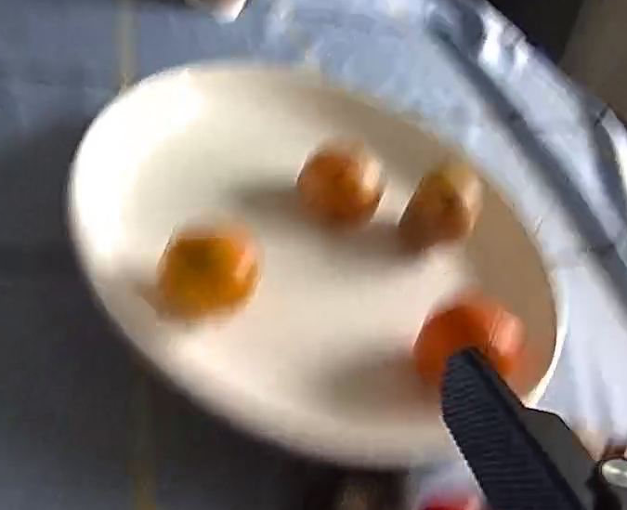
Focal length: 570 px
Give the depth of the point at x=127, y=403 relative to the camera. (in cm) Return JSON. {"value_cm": 21.0}
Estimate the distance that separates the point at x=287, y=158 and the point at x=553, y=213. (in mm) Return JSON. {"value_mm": 222}
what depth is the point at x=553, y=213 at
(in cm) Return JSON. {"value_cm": 42.1}
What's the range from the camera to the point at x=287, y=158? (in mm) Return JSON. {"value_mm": 342}
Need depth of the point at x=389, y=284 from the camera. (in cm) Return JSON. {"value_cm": 29.9}
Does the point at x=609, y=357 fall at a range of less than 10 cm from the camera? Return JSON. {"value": false}
